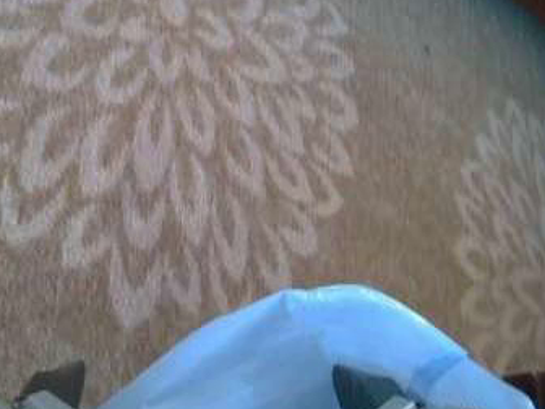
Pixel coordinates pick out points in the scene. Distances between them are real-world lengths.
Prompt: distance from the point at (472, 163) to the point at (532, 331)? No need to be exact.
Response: Approx. 17 cm.

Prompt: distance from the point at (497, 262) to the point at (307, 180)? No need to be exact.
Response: Approx. 28 cm.

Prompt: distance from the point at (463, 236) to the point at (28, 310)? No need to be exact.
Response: Approx. 50 cm.

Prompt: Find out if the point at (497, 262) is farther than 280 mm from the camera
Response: Yes.

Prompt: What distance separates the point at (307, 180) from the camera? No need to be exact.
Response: Approx. 54 cm.

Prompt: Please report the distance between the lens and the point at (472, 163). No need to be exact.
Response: Approx. 71 cm.

